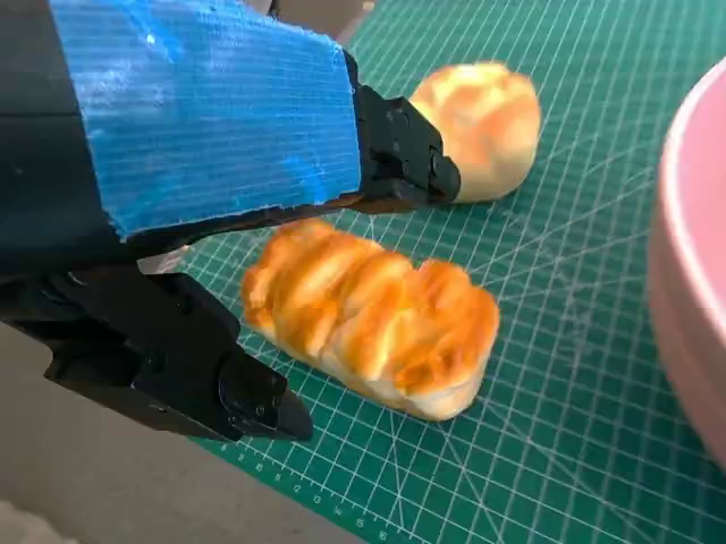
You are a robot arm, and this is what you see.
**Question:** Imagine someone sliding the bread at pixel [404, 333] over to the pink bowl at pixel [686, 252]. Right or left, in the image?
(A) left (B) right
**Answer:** (B) right

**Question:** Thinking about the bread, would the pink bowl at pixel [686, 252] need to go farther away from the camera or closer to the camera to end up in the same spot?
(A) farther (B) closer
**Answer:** (A) farther

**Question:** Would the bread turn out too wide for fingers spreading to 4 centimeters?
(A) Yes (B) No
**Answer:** (A) Yes

